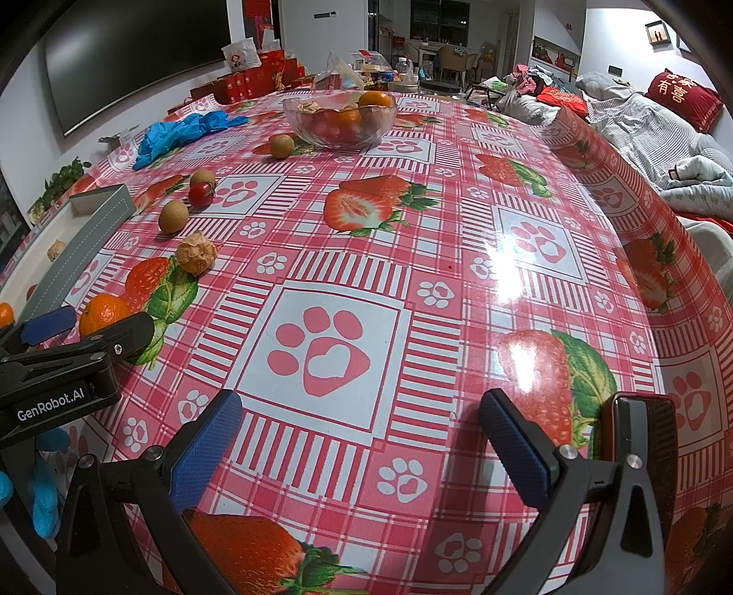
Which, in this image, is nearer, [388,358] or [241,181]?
[388,358]

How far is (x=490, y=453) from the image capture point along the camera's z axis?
0.324ft

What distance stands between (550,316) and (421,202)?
0.406 ft

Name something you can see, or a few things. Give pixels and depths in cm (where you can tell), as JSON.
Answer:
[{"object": "longan", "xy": [281, 145], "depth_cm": 23.9}, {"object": "dark phone", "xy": [639, 430]}]

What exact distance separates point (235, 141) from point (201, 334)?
31.6 centimetres

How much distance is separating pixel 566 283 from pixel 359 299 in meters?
0.141

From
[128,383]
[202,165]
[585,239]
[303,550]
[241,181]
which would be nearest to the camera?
[303,550]

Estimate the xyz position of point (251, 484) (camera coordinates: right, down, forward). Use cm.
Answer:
(-4.3, 6.9, 9.2)

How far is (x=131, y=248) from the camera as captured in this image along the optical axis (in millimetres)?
183

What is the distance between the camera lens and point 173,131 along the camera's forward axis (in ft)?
1.016

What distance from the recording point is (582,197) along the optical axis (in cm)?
22.8

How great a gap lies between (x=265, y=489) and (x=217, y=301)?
0.104 metres

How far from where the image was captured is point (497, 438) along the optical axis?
3.49 inches

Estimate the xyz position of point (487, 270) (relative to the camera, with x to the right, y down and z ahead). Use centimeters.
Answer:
(7.8, -2.6, 15.8)

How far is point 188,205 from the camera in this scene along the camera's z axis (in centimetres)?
21.4

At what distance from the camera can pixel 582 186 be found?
0.801ft

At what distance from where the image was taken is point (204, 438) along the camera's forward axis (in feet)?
0.246

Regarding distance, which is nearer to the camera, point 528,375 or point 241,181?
point 528,375
